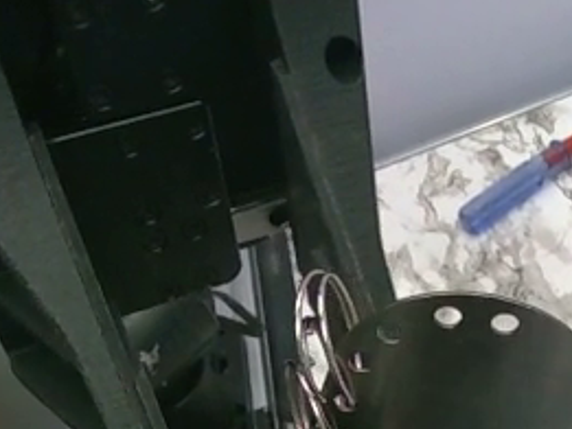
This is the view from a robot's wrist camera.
Question: what is distance of the surface at (461, 390) to the camera
Give it in m. Roughly is fine. Tell me briefly.
Answer: 0.16 meters, roughly.

Question: Camera-to-surface at (38, 68) range? Give it in m. Roughly is fine. Answer in a sentence.
Answer: It's roughly 0.18 meters from the lens.

Question: distance from the surface at (461, 390) to the surface at (38, 68)? Give it in m. Roughly is fine. Answer in a sentence.
Answer: It comes to 0.11 meters.

Question: Which is closer to where the photo was taken from, the surface at (79, 132) or the surface at (395, 222)? Answer in a sentence.
Answer: The surface at (79, 132) is nearer.

Question: depth from camera for the surface at (141, 300)
Give it in m. Roughly is fine. Tell me briefly.
Answer: Approximately 0.21 meters.

Question: Tell me how far into the scene the surface at (246, 117) sits, measured from the camera. Give it in m. Roughly is fine. Answer in a sentence.
Answer: I'd say 0.20 meters.

Question: What distance is the surface at (110, 250) from the camera at? Give it in m. Roughly is fine. Tell me briefly.
Answer: About 0.20 meters from the camera.

